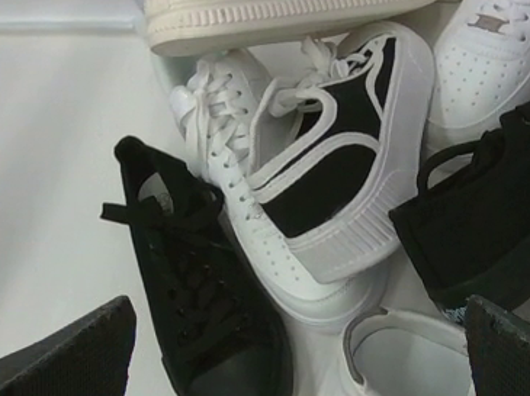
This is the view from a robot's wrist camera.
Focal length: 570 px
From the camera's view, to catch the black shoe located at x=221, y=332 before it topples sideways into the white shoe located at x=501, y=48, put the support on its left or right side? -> right
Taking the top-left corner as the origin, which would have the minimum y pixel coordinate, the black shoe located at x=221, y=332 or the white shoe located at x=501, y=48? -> the white shoe
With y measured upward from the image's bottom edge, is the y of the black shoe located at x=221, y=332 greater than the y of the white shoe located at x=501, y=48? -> no
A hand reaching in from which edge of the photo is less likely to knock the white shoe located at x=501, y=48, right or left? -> left
